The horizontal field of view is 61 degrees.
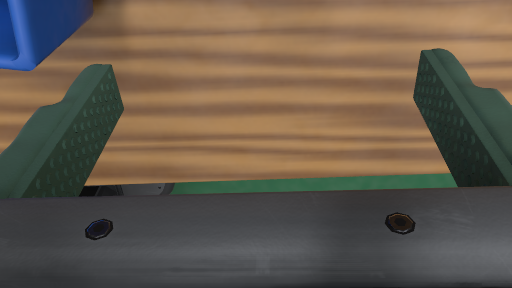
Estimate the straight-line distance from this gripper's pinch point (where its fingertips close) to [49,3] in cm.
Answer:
26.5

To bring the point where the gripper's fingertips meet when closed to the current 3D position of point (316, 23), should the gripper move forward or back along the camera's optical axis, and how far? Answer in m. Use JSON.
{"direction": "forward", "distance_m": 0.289}

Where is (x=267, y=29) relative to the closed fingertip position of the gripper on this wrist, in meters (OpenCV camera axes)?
(0.009, -0.097, 0.294)

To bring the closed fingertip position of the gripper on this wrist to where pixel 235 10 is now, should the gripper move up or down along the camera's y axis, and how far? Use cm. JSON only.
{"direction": "up", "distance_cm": 11.4}

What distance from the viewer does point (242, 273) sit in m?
0.065

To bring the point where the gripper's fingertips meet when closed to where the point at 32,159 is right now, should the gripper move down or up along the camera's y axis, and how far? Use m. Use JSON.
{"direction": "down", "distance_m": 0.028}

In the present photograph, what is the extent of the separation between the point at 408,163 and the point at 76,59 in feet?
1.355

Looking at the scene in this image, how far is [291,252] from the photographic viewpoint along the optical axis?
6.7 centimetres

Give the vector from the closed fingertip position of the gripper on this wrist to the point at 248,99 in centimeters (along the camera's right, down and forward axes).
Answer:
(-1.2, -2.8, 33.9)

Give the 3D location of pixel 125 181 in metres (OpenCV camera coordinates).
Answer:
(-0.172, 0.049, 0.572)

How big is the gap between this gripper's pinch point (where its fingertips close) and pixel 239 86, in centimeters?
33.4

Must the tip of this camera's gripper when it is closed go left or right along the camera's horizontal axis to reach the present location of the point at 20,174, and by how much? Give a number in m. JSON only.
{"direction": "left", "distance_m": 0.062}

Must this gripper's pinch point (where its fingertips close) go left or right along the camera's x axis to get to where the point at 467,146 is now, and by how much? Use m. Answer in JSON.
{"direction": "right", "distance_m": 0.054}

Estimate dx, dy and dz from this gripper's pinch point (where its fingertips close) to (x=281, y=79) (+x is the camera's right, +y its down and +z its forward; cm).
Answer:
(2.6, -4.9, 32.5)

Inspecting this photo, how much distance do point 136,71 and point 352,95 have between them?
0.806 feet

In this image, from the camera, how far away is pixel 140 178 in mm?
569

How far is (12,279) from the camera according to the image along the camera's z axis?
67 mm

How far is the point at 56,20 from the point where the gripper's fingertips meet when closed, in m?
0.274

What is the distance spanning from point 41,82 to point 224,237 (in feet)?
1.625

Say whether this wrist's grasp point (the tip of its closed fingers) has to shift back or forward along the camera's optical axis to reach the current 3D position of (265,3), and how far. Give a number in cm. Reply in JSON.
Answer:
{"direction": "forward", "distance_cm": 27.9}
